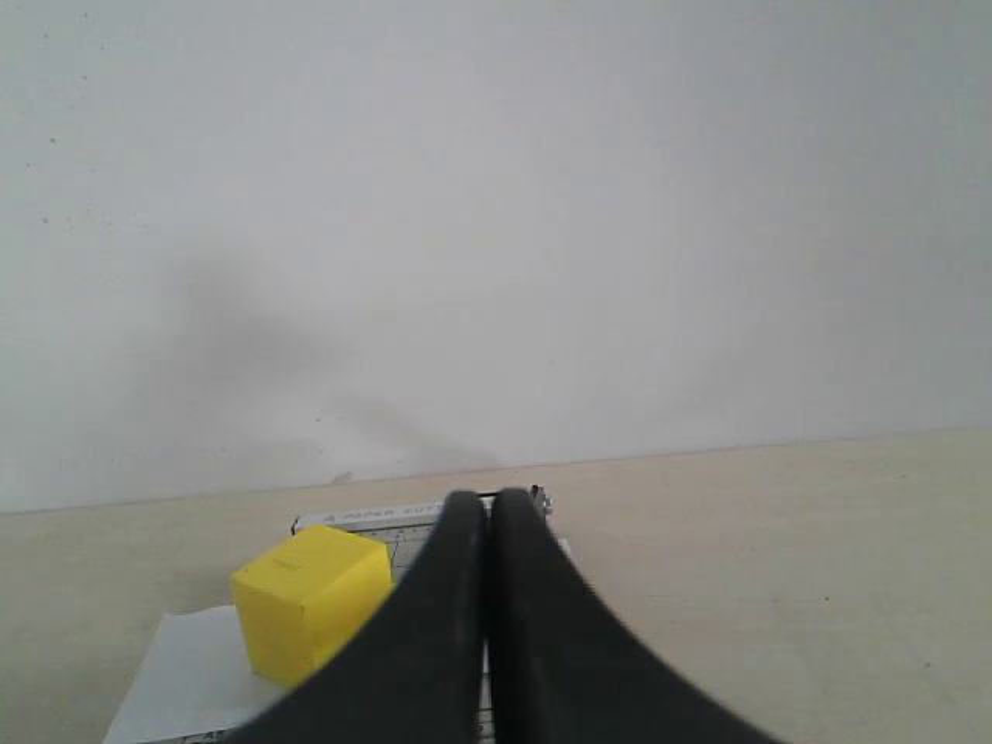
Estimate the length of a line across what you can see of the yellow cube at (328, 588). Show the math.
Physical size ≈ 9.0 cm
Edge pixels: (245, 640), (386, 553)
Size in pixels = √((386 - 245)² + (640 - 553)²) = 166 px
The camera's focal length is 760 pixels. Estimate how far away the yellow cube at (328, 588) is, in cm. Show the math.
Depth = focal length · physical size / size in pixels = 760 · 9.0 / 166 = 41.2 cm
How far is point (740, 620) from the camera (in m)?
0.48
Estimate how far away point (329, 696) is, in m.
0.07
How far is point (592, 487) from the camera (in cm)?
66.2
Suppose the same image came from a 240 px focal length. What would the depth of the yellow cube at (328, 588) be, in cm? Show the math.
Depth = focal length · physical size / size in pixels = 240 · 9.0 / 166 = 13.0 cm
